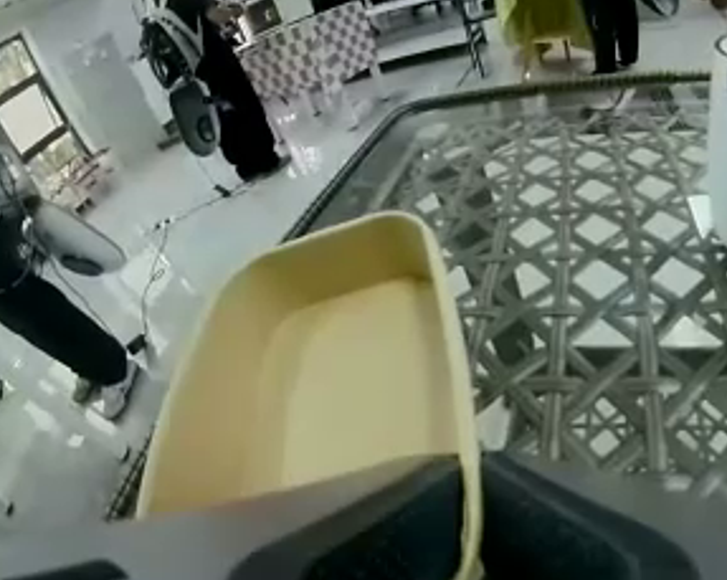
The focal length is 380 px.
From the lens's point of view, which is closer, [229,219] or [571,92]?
[571,92]

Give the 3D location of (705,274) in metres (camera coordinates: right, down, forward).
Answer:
(0.167, -0.005, 0.141)

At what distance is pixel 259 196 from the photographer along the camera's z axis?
2305 millimetres

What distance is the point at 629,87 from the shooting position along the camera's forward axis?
0.894ft

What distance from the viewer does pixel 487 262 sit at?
21.5 cm

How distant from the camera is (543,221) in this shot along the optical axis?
0.216 metres

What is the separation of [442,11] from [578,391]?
17.039 ft

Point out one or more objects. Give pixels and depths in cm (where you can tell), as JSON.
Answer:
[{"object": "lattice table", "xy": [657, 305], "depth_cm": 14.6}, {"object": "container", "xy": [307, 373]}]

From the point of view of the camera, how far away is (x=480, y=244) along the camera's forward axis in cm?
22.8

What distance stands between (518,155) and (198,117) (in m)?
2.247

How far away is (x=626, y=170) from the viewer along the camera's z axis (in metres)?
0.213

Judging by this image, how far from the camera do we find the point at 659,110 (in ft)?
0.793

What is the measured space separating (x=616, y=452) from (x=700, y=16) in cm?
435.9

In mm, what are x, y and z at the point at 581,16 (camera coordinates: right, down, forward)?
(1172, -1602, 1647)

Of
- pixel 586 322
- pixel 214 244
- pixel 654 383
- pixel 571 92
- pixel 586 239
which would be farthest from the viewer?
pixel 214 244

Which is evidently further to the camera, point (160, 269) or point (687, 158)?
point (160, 269)

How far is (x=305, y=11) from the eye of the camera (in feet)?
7.671

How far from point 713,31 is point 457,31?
7.815ft
